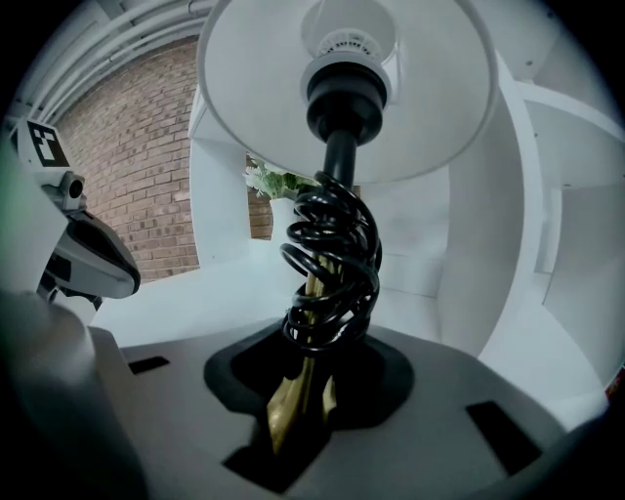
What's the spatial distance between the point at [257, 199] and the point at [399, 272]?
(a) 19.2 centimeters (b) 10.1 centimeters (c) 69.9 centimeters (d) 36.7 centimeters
(c)

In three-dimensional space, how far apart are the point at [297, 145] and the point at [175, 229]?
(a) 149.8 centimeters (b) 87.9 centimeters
(b)

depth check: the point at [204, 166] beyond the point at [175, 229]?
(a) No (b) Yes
(a)

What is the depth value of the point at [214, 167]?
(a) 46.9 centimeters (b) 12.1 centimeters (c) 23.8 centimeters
(a)

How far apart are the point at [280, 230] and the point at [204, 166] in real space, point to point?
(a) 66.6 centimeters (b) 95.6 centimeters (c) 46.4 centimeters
(c)

